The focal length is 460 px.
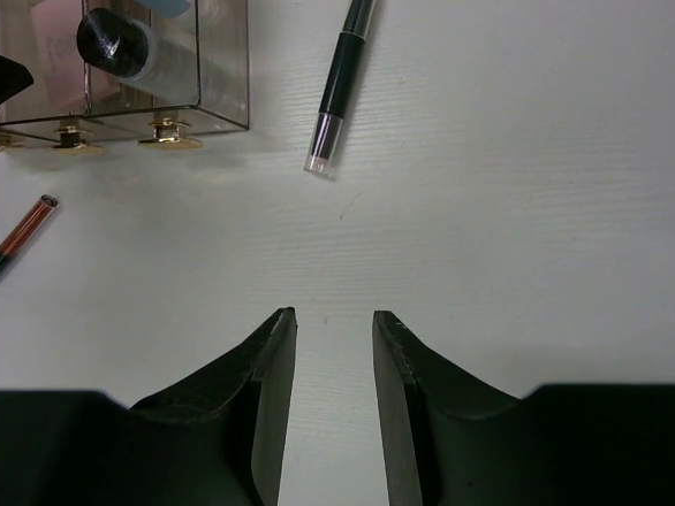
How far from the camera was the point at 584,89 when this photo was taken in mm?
245

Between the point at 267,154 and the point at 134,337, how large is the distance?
0.176 meters

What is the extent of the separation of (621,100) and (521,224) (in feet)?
0.268

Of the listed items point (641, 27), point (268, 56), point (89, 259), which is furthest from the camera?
point (89, 259)

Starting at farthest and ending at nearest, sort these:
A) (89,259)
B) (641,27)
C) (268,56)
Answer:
(89,259)
(268,56)
(641,27)

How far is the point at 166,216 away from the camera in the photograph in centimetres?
33.1

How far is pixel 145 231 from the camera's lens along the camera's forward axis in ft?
1.106

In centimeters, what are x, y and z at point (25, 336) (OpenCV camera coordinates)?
(-26.7, 7.2, 38.1)

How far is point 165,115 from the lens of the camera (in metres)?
0.263

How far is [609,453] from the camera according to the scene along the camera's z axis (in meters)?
0.031

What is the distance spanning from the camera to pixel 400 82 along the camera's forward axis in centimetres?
27.4

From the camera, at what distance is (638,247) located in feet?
0.790

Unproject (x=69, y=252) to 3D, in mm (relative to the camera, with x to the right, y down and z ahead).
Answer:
(-216, 0, 361)

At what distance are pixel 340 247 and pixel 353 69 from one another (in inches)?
4.30

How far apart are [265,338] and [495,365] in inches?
7.57

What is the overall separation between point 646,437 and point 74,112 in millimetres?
357

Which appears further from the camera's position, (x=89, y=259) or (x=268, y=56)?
(x=89, y=259)

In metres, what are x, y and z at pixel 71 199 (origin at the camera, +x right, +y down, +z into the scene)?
(-0.212, -0.043, 0.357)

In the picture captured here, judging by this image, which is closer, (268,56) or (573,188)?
(573,188)

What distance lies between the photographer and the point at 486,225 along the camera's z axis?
0.264 meters

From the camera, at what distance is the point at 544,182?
253mm

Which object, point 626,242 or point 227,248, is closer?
point 626,242

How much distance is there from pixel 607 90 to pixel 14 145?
39.3cm
